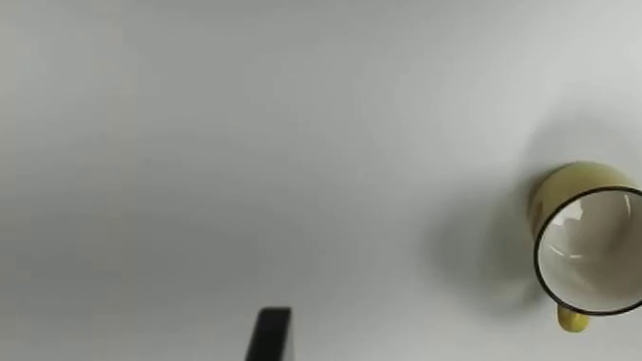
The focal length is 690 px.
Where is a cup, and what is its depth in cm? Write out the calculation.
Position in the image: (607, 234)
Endpoints: (571, 163), (631, 309)
Span in the image = √((631 − 571)² + (309 − 163)²) = 158 px
Physical span ≈ 11.4 cm
Distance = focal length × physical span / span in the image = 690 × 11.4 / 158 = 49.8 cm
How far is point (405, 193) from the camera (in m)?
0.562
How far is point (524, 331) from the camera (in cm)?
60.1
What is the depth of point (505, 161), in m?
0.541
